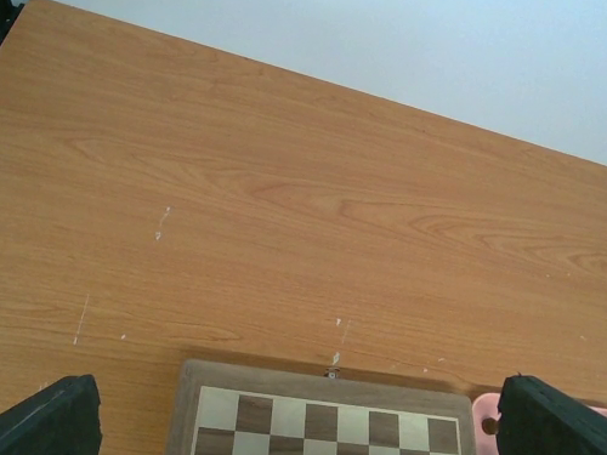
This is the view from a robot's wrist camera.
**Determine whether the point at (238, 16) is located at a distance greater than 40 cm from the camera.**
yes

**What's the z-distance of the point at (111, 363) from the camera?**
about 41.3 cm

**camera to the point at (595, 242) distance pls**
about 67.3 cm

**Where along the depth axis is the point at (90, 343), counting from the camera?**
about 41.5 cm

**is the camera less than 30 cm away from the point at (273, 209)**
no

